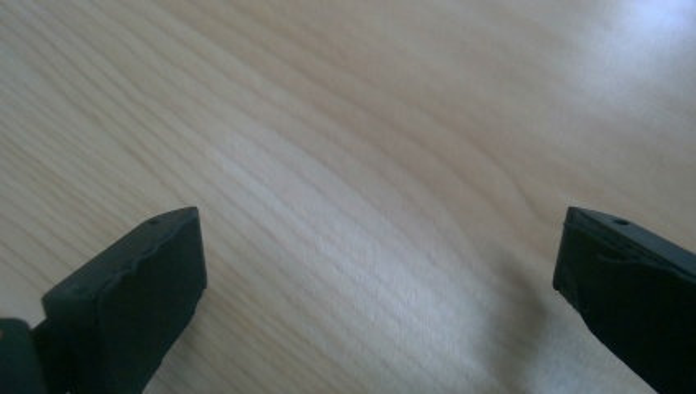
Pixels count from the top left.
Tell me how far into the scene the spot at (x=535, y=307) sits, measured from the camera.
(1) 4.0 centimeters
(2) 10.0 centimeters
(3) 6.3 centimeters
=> (2) 10.0 centimeters
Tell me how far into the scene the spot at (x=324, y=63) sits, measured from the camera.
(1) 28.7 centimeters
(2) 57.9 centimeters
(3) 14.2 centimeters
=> (3) 14.2 centimeters
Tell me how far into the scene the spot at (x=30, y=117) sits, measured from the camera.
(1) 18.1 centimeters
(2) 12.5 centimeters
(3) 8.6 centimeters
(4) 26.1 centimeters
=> (2) 12.5 centimeters
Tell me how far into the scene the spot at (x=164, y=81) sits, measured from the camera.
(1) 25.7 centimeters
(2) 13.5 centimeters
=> (2) 13.5 centimeters
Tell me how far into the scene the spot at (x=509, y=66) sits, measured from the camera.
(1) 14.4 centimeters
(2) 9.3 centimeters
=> (1) 14.4 centimeters
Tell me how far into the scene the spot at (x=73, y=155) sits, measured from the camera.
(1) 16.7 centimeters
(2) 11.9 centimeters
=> (2) 11.9 centimeters
